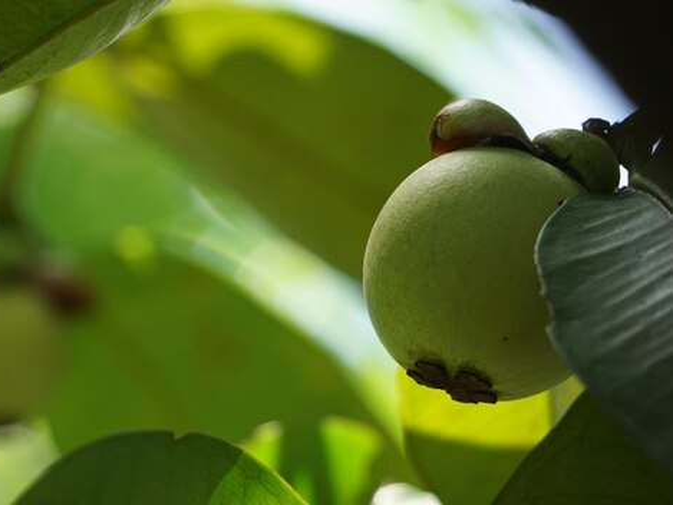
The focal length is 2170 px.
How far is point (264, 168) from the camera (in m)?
0.684
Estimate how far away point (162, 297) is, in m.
0.762
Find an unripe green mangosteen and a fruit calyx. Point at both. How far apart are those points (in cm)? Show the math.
Unripe green mangosteen: at (467, 274), depth ≈ 41.9 cm
Fruit calyx: at (475, 128), depth ≈ 44.6 cm
Difference in the image plane ≈ 3.0 cm
Depth difference = 44.6 − 41.9 = 2.7 cm
Distance = √(difference in the image plane² + depth difference²) = √(3.0² + 2.7²) = 4.0 cm
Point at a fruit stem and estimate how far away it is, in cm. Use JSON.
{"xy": [16, 161], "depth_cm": 77.3}
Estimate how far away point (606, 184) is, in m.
0.440
